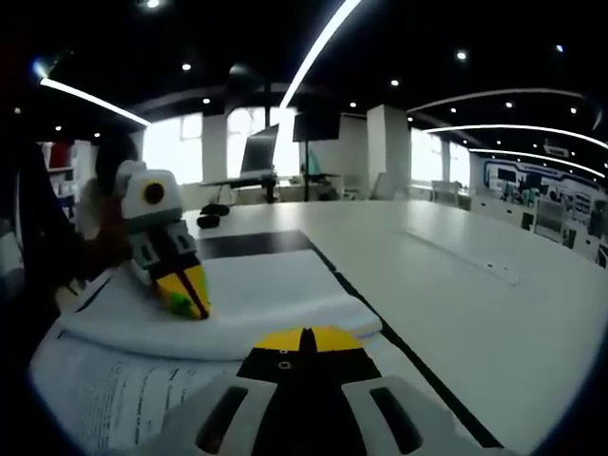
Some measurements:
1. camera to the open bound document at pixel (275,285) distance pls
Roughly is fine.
Roughly 20 centimetres.
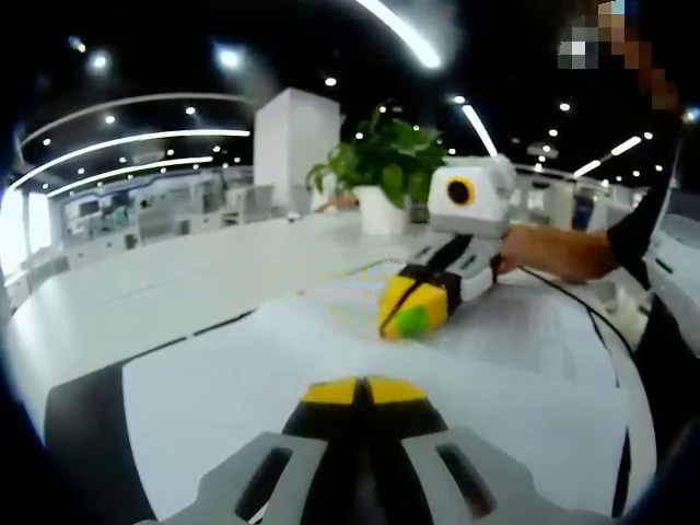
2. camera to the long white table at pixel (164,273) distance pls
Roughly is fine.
Roughly 32 centimetres.
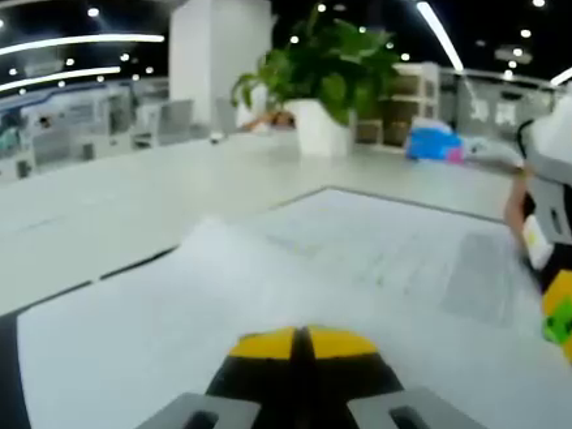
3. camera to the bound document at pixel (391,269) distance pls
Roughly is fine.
Roughly 19 centimetres.
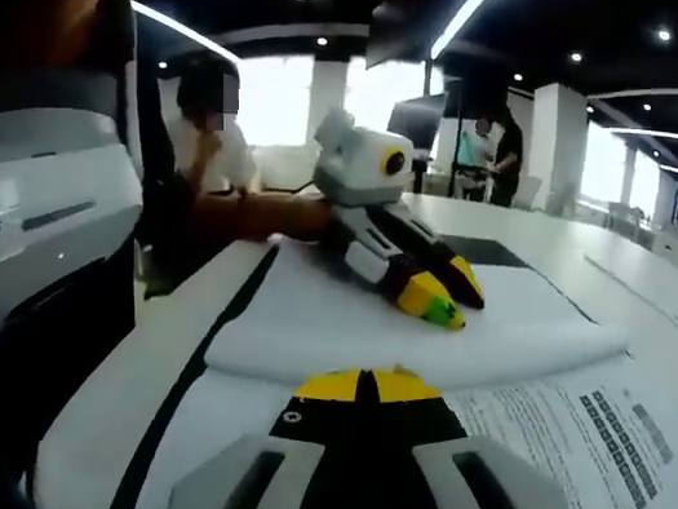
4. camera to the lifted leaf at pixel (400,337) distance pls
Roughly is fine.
Roughly 17 centimetres.
